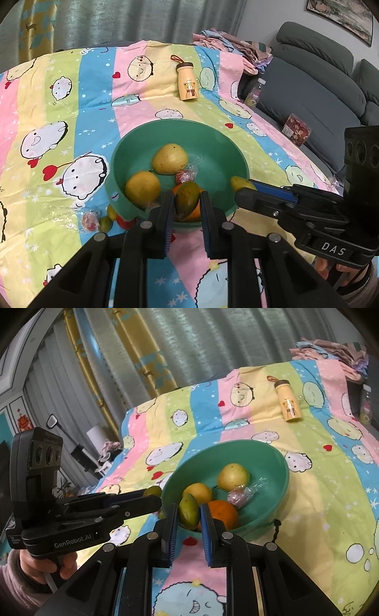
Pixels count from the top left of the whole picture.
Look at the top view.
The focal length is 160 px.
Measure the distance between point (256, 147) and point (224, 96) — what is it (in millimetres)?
378

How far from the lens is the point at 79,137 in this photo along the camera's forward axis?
0.31 metres

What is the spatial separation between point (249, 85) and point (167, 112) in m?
0.54

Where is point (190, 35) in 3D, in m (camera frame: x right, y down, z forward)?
(0.009, -0.875, 0.888)

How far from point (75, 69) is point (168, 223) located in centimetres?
52.5

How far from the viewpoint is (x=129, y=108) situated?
433 millimetres

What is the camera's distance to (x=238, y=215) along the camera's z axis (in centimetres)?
24.5

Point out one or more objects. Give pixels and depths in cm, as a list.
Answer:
- bowl (241, 166): 24.2 cm

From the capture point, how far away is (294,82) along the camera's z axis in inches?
23.79

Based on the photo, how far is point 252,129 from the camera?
0.51 metres

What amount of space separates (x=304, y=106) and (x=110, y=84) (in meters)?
0.81

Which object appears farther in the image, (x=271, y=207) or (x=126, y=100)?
(x=126, y=100)

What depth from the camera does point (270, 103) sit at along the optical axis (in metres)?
0.67

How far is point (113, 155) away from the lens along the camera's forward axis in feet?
0.66

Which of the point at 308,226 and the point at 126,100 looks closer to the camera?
the point at 308,226

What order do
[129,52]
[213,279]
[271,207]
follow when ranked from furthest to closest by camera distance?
[129,52], [213,279], [271,207]

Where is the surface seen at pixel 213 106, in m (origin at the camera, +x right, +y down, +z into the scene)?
(0.092, -0.179, 0.559)

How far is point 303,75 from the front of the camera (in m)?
0.59
